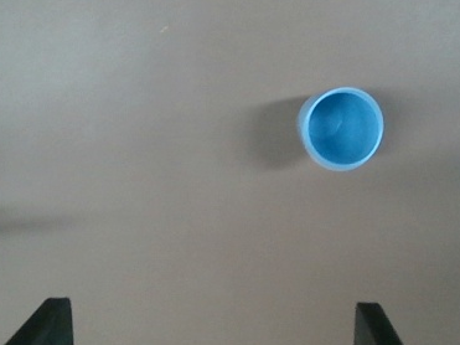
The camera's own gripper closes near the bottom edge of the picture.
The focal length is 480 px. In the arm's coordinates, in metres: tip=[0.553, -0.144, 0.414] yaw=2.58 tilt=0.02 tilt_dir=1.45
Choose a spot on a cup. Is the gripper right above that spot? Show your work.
Cup: at (341, 122)
Going straight down, the gripper lands at: (232, 160)
Error right in the picture ~ 0.130 m
Error up in the picture ~ 0.043 m
Picture right, in the arm's axes = (cos(yaw), sin(yaw)) = (cos(2.58), sin(2.58)) = (-0.846, 0.533)
Picture up, in the arm's axes = (-sin(yaw), cos(yaw)) = (-0.533, -0.846)
Move = error right * picture right + error up * picture up = 0.130 * (-0.846, 0.533) + 0.043 * (-0.533, -0.846) = (-0.133, 0.033) m
Target = tip + move = (0.553, -0.144) + (-0.133, 0.033) = (0.420, -0.111) m
Length of the move = sqrt((-0.133)**2 + 0.033**2) = 0.137 m
Lined up (within 0.02 m)? 0.137 >= 0.02, so no
